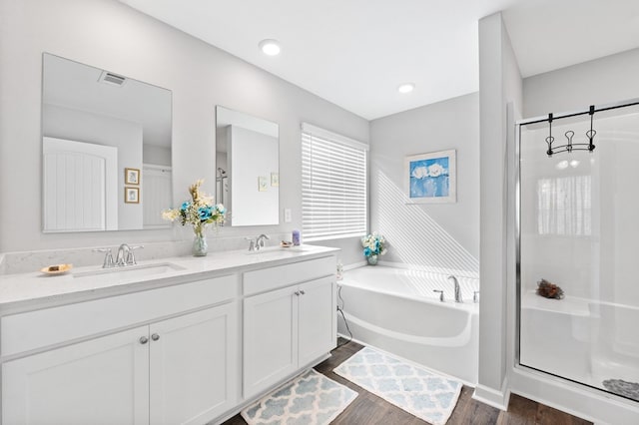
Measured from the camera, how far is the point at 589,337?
1.91 metres

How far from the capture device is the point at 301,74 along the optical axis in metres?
2.60

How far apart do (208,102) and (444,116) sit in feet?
8.26

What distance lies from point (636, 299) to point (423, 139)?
228cm

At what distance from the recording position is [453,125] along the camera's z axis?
3162 millimetres

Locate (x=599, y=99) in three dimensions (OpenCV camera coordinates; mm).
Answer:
(2337, -946, 2371)

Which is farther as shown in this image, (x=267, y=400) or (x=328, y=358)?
(x=328, y=358)

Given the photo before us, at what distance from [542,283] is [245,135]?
2558mm

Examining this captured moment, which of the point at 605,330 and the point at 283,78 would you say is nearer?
the point at 605,330

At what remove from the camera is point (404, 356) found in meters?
2.34

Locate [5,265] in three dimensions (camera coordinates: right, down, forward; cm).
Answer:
(-148, 25, 134)

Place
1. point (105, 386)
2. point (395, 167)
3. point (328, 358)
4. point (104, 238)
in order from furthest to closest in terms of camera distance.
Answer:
point (395, 167)
point (328, 358)
point (104, 238)
point (105, 386)

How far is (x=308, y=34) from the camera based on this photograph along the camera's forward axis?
79.7 inches

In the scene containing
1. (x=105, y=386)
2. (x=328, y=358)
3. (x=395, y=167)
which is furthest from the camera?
(x=395, y=167)

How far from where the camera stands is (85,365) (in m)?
1.13

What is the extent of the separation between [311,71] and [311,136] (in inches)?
26.0

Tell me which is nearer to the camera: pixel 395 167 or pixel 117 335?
pixel 117 335

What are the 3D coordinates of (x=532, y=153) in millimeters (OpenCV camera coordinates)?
(1546, -431, 2061)

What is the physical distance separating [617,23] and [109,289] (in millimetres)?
3379

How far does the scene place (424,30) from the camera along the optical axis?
1.97 m

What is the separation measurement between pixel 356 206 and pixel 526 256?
77.2 inches

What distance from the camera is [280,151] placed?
266 centimetres

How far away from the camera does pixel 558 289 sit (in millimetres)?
2035
